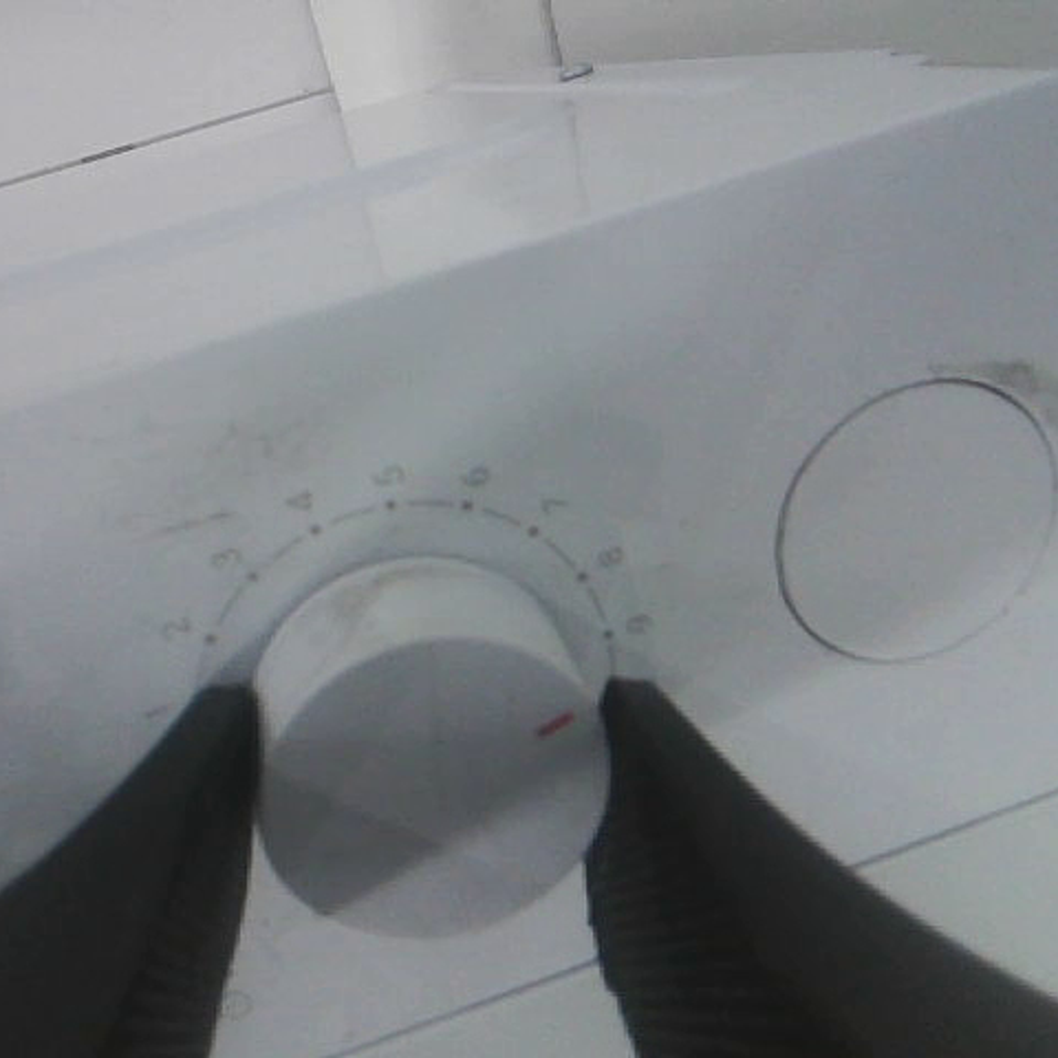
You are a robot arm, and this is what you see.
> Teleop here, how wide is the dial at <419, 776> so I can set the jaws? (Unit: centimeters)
3.3 cm.
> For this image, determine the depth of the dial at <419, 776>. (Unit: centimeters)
10.4 cm.
